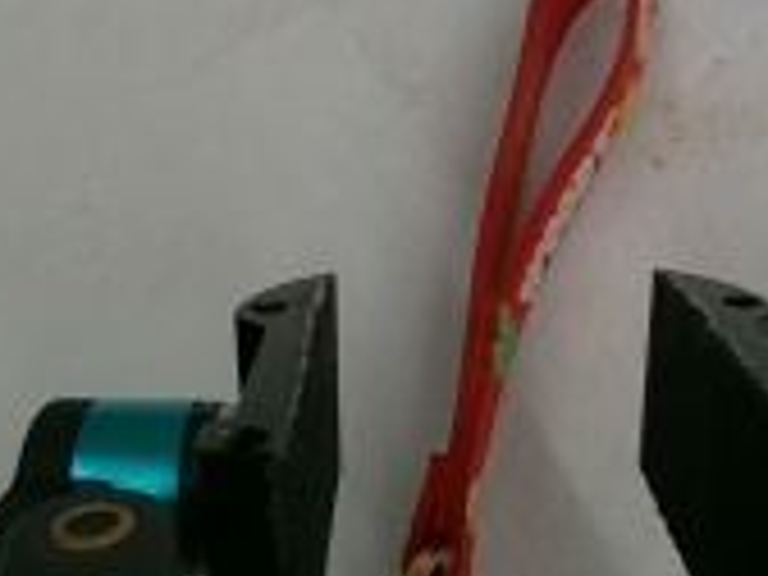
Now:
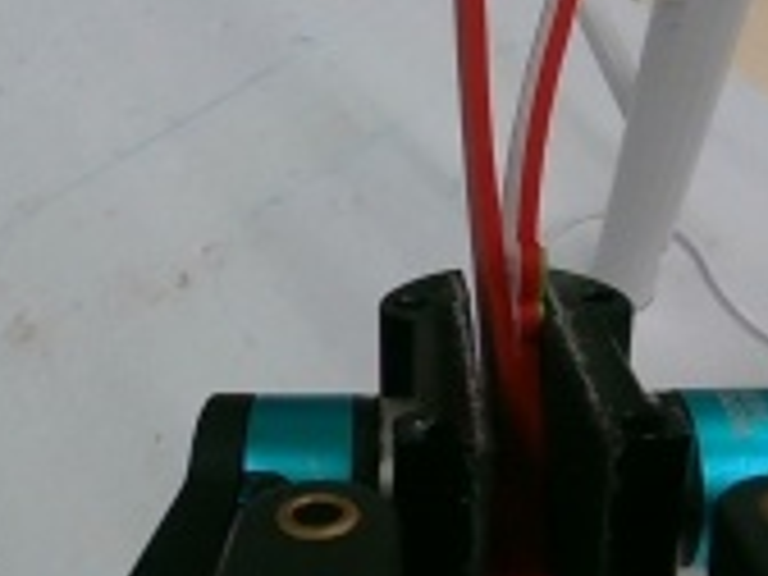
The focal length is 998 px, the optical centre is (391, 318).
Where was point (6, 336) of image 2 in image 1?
out of view
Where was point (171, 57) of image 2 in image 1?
out of view
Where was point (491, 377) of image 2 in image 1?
moved
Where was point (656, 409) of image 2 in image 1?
on the gripper
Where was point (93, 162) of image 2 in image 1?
out of view
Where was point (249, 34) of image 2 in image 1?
out of view
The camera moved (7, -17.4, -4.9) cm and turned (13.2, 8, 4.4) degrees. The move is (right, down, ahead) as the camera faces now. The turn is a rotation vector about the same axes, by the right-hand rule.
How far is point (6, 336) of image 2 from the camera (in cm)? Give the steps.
Same point in image 1: out of view, so can't triangulate
Depth ≈ 32.2 cm
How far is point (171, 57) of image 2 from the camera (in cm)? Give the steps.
Same point in image 1: out of view, so can't triangulate
Depth ≈ 38.5 cm
